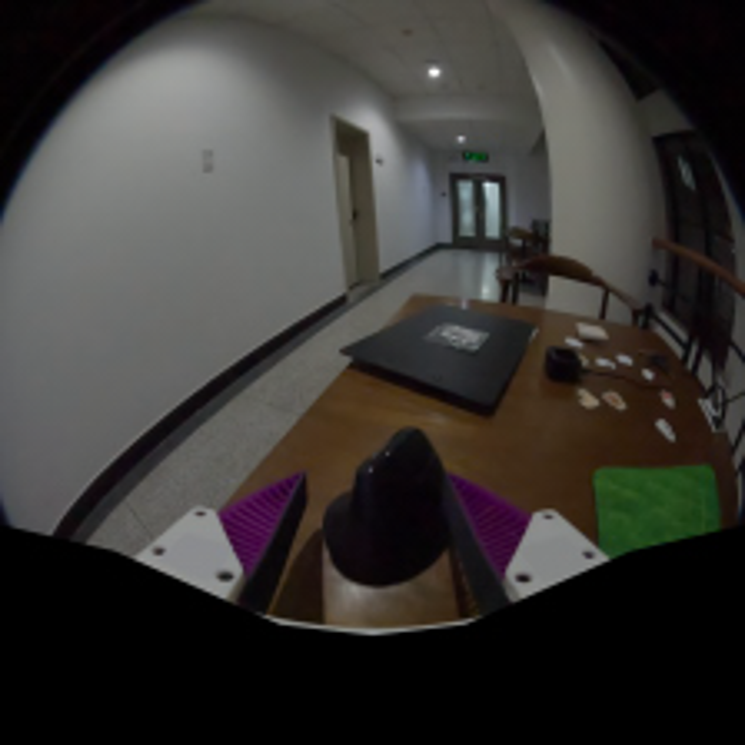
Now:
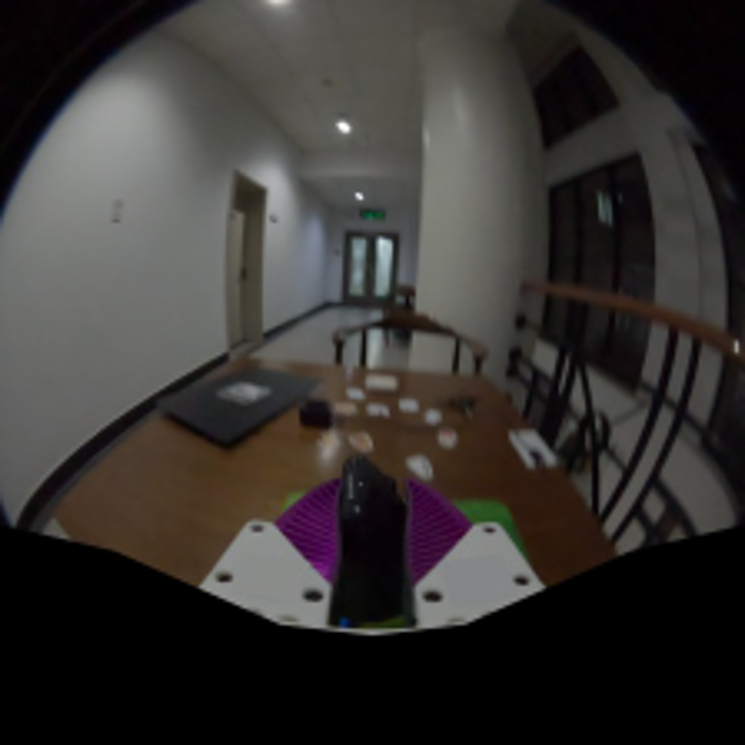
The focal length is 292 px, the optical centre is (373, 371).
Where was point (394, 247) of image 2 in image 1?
[501, 190]
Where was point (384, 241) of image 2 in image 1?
[490, 183]
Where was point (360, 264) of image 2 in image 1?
[468, 206]
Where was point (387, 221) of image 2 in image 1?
[491, 163]
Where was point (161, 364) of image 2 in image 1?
[277, 309]
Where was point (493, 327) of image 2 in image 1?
[632, 281]
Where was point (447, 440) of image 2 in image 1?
[669, 402]
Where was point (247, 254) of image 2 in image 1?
[357, 196]
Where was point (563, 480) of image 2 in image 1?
[729, 449]
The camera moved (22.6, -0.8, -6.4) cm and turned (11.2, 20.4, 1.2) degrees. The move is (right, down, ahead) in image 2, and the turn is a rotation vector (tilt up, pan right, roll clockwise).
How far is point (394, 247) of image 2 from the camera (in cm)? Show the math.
Match in image 1: (501, 190)
Lens distortion: too large to triangulate
Estimated depth ≈ 648.5 cm
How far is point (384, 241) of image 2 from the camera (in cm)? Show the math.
Match in image 1: (490, 183)
Lens distortion: too large to triangulate
Estimated depth ≈ 646.0 cm
